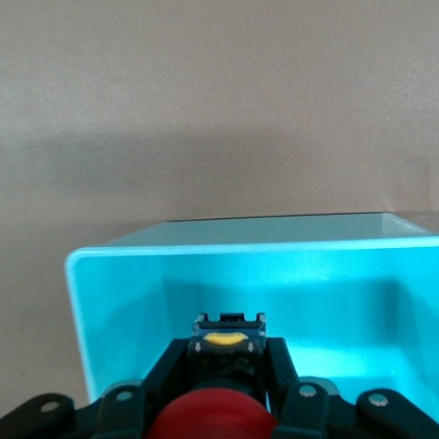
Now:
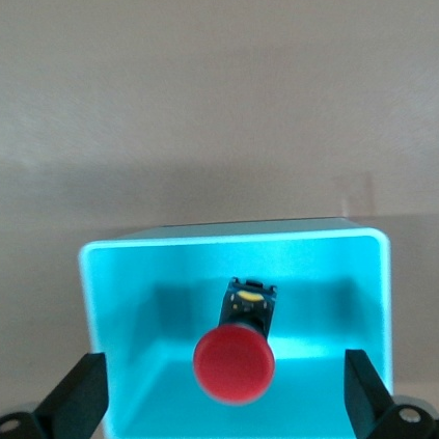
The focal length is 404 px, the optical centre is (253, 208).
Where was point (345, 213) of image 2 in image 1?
[393, 207]
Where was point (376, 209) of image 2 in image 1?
[432, 202]
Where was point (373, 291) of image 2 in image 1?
[437, 311]
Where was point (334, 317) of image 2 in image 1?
[375, 329]
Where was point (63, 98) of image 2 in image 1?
[49, 63]
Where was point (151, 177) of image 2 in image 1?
[156, 162]
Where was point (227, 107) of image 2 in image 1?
[250, 75]
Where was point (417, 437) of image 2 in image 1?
on the gripper
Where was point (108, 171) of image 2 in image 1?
[105, 154]
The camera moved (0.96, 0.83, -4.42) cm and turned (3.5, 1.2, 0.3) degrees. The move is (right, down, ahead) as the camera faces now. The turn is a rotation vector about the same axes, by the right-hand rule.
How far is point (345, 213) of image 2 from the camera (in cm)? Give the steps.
Same point in image 1: (393, 207)
Lens distortion: small
Corrected for the turn = (393, 207) rotated by (-3.5, -1.2, -0.3) degrees = (384, 231)
Disparity in x = 384 - 345 = 39 px
Pixels from centre = 384 - 253 = 131 px
Depth = (focal length * move right - pixels from centre * move ahead) / disparity = (404 * 0.96 - 131 * (-4.42)) / 39 = (387.84 - (-579.02)) / 39 = 966.86 / 39 = 24.8 cm
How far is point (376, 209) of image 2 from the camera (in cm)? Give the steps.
Same point in image 1: (432, 202)
Lens distortion: small
Corrected for the turn = (432, 202) rotated by (-3.5, -1.2, -0.3) degrees = (422, 226)
Disparity in x = 422 - 376 = 46 px
Pixels from centre = 422 - 253 = 169 px
Depth = (focal length * move right - pixels from centre * move ahead) / disparity = (404 * 0.96 - 169 * (-4.42)) / 46 = (387.84 - (-746.98)) / 46 = 1134.82 / 46 = 24.7 cm
